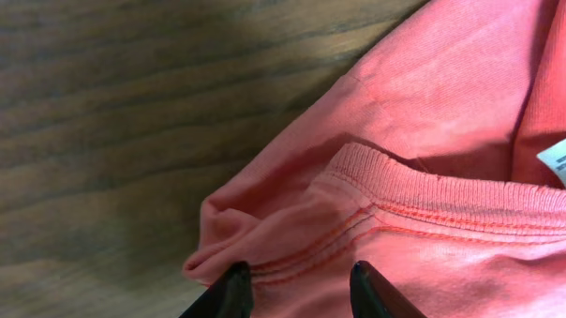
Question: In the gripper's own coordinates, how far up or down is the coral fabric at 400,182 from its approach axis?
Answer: Up 2.4 centimeters.

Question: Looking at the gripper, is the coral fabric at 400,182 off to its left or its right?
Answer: Right.

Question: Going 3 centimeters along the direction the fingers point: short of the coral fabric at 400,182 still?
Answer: No.

